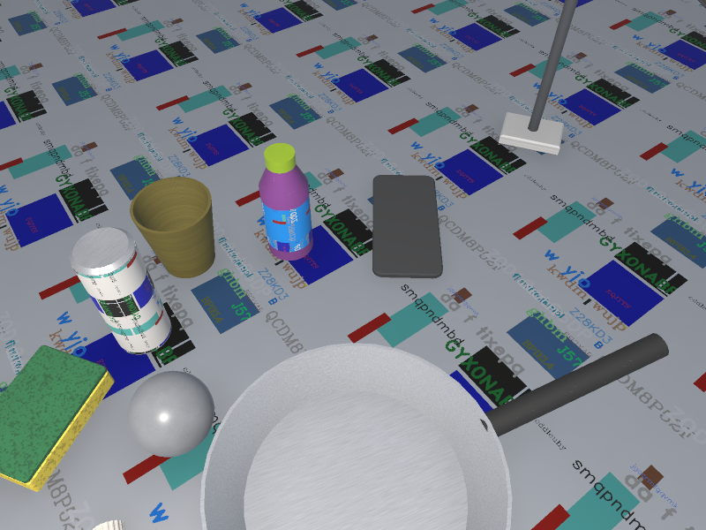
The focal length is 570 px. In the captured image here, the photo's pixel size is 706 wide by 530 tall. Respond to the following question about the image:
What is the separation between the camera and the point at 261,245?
654mm

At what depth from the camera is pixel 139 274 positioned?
49.2cm

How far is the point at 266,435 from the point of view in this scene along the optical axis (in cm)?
50.6

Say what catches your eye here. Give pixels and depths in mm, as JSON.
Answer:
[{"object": "cup", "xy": [176, 213], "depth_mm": 626}, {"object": "can", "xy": [121, 289], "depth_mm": 482}, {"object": "bottle", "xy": [285, 204], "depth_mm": 571}, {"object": "sponge", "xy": [47, 413], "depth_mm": 494}]

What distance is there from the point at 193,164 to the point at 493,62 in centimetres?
49.1

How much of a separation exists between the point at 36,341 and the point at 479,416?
1.435 ft

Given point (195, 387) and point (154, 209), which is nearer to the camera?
point (195, 387)

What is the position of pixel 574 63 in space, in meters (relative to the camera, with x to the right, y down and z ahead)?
(0.346, -0.316, 0.892)

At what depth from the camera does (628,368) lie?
0.482 metres

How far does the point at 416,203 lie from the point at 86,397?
16.07 inches

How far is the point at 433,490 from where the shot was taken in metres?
0.477

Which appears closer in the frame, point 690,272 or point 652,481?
point 652,481

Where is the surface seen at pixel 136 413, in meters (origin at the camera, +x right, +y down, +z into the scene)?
(-0.174, 0.119, 0.457)

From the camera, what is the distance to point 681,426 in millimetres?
517

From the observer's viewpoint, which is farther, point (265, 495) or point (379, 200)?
point (379, 200)

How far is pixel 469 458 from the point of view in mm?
482

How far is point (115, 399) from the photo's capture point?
1.748 ft

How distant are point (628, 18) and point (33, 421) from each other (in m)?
1.053
